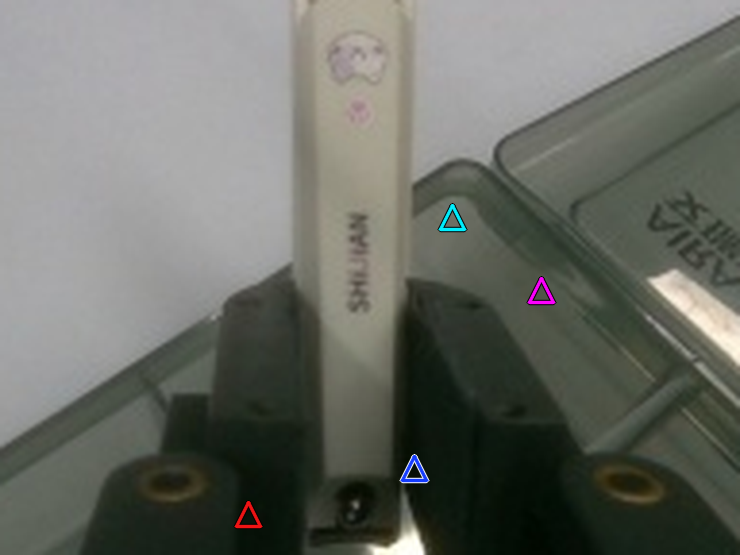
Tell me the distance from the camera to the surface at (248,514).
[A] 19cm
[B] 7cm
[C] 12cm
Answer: [B] 7cm
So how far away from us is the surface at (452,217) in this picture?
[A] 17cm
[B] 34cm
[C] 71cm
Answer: [A] 17cm
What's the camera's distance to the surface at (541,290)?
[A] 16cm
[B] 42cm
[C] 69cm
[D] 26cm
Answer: [A] 16cm
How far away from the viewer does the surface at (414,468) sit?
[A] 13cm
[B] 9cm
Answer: [B] 9cm
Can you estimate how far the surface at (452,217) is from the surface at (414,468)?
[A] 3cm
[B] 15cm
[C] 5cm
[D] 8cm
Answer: [D] 8cm
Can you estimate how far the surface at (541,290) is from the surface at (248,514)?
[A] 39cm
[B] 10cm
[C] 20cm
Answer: [B] 10cm
